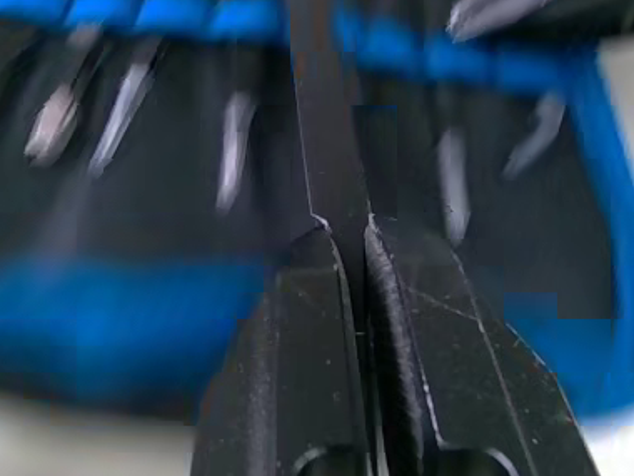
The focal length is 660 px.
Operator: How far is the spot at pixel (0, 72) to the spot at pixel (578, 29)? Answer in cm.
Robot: 14.5 centimetres
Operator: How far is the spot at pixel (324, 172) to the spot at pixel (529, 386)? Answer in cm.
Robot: 5.0 centimetres
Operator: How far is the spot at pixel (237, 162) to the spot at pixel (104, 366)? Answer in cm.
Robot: 5.1 centimetres
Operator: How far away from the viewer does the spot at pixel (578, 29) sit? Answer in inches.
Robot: 6.7 inches
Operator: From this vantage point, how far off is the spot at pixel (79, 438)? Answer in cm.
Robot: 12.0 centimetres
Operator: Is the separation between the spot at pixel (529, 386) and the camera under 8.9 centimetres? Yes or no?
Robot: Yes
